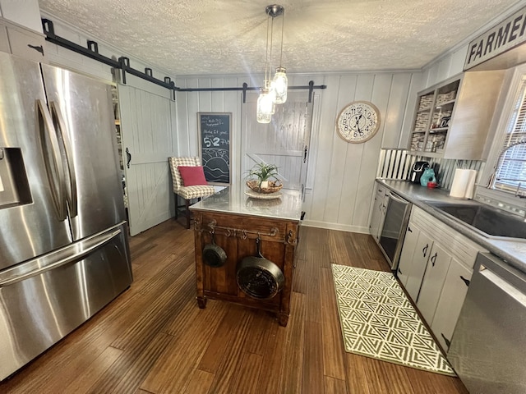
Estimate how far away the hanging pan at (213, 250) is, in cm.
164.3
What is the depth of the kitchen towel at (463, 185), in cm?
217.6
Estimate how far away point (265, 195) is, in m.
1.921
